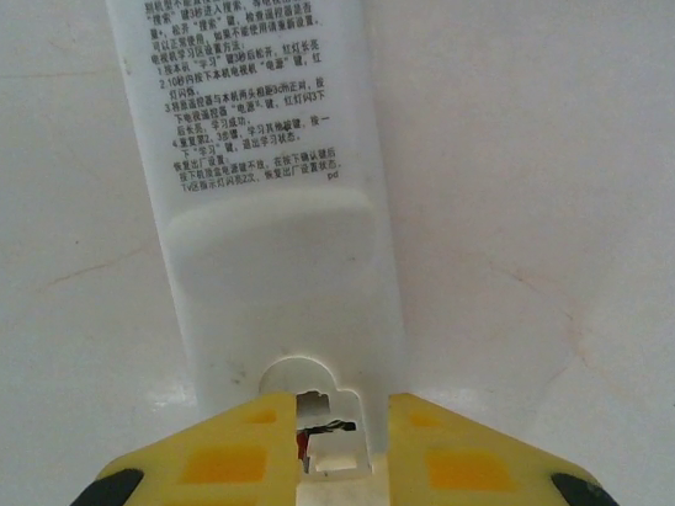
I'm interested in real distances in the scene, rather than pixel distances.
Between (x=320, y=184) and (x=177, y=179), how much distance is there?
0.028 meters

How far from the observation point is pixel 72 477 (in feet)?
0.425

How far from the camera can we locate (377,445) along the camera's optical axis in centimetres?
10.0

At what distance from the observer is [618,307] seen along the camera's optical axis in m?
0.119

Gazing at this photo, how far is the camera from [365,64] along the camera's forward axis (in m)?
0.097

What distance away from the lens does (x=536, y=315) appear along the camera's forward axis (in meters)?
0.119

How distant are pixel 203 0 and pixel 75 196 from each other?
5.6 centimetres

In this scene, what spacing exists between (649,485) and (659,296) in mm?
54

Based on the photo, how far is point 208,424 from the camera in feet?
0.253

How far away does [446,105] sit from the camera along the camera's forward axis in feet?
0.356

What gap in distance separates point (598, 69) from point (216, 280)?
0.312 ft

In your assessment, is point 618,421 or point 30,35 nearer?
point 30,35

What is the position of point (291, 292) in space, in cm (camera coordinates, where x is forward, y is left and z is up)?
(9.5, 0.9, -0.8)

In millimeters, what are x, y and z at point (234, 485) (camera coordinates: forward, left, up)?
(61, 13, -29)

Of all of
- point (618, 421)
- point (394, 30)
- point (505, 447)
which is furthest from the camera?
point (618, 421)

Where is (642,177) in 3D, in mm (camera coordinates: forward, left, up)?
(112, -72, 18)

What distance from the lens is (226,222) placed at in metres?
0.093

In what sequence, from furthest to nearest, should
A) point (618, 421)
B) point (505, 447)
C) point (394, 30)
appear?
1. point (618, 421)
2. point (394, 30)
3. point (505, 447)

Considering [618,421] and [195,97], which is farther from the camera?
[618,421]

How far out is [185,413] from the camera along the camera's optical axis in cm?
12.5

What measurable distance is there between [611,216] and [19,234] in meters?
0.141

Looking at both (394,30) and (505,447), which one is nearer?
(505,447)

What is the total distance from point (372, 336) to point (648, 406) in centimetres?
8.3
